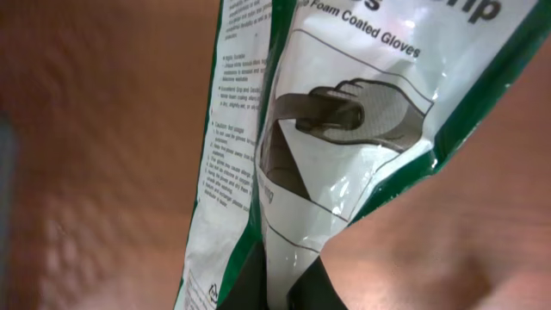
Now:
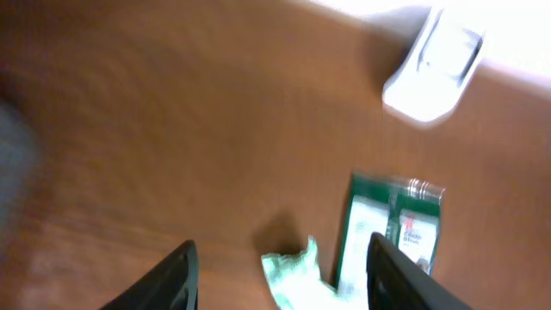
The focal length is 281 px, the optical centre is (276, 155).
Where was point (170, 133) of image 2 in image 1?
[136, 96]
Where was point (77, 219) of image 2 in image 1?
[70, 191]
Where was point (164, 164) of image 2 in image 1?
[137, 127]
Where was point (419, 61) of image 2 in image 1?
out of view
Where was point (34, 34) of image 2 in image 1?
out of view
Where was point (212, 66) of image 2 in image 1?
[162, 21]
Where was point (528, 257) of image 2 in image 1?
[515, 156]
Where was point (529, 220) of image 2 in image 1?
[515, 119]
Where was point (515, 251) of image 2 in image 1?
[501, 152]
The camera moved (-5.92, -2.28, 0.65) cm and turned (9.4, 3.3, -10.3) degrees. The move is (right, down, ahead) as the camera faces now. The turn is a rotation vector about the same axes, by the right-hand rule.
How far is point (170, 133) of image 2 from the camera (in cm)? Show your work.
In image 1: (136, 96)
Lens distortion: small
Without the rotation = (136, 96) rotated by (-9.4, -3.3, 10.3) degrees = (128, 116)
Disparity in x = 128 - 170 = -42 px
Pixels from centre = 128 - 276 = -148 px
Depth = (focal length × move right - pixels from centre × move ahead) / disparity = (281 × (-5.92) - (-148) × 0.65) / (-42) = (-1663.52 - (-96.2)) / (-42) = -1567.32 / (-42) = 37.3 cm
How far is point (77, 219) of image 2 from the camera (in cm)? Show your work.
In image 1: (70, 191)
Lens distortion: small
Without the rotation = (70, 191) rotated by (-9.4, -3.3, 10.3) degrees = (31, 200)
Disparity in x = 31 - 77 = -46 px
Pixels from centre = 31 - 276 = -245 px
Depth = (focal length × move right - pixels from centre × move ahead) / disparity = (281 × (-5.92) - (-245) × 0.65) / (-46) = (-1663.52 - (-159.25)) / (-46) = -1504.27 / (-46) = 32.7 cm
